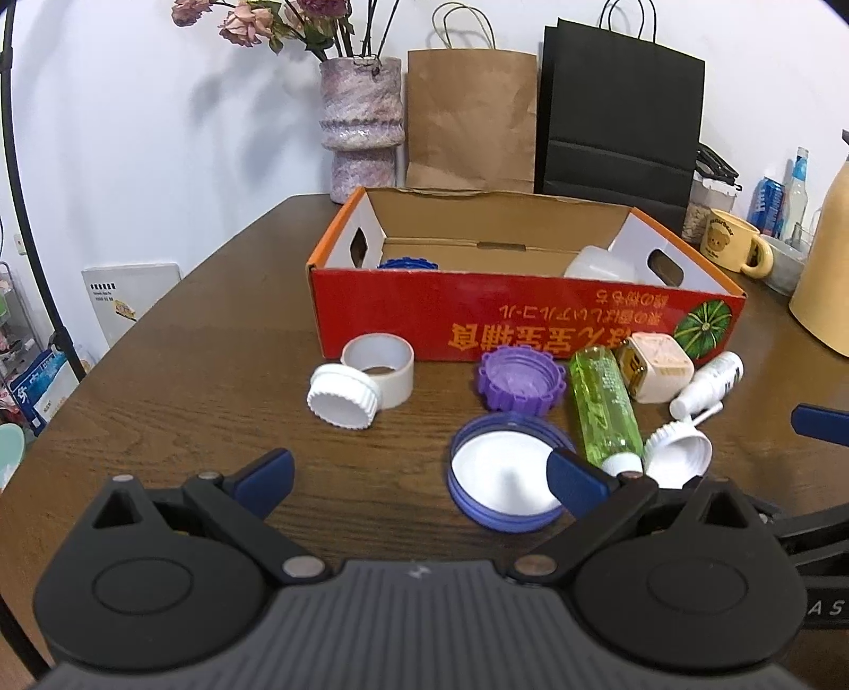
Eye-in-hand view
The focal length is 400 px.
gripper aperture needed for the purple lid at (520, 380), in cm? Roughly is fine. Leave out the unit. 6
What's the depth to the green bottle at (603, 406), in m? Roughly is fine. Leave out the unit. 0.20
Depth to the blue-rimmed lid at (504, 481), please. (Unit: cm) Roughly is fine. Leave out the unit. 20
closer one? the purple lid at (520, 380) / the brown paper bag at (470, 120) purple lid
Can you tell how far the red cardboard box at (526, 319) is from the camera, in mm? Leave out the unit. 252
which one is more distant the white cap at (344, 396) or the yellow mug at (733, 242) yellow mug
